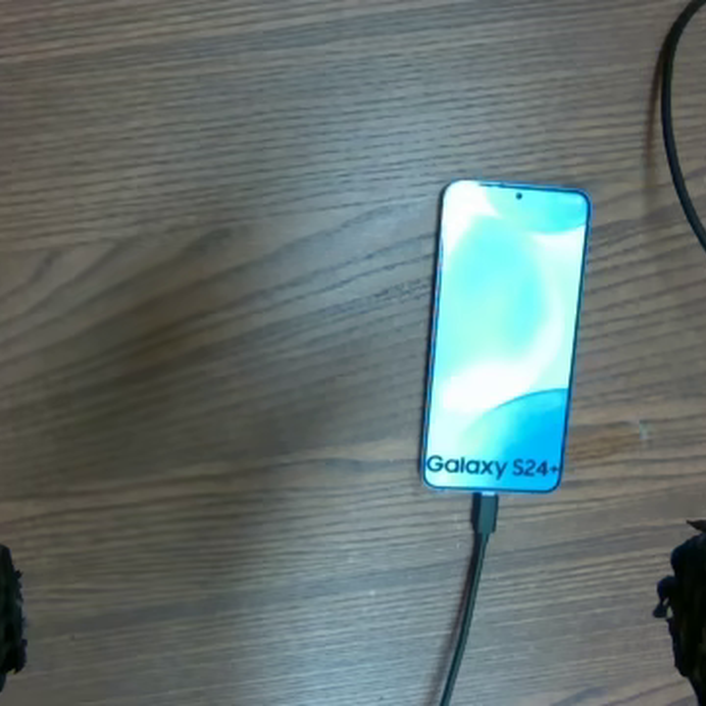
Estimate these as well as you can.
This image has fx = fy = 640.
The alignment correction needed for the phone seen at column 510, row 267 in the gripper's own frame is 9.3 centimeters right and 3.0 centimeters down.
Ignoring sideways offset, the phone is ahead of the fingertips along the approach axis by 23.7 centimeters.
